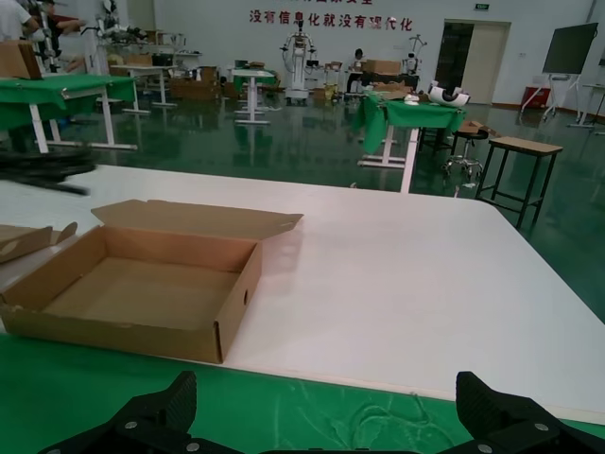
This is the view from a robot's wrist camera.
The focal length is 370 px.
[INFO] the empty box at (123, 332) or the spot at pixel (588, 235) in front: The empty box at (123, 332)
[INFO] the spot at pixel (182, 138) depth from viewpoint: 4.47 m
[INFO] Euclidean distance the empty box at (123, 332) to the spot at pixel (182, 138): 4.45 m
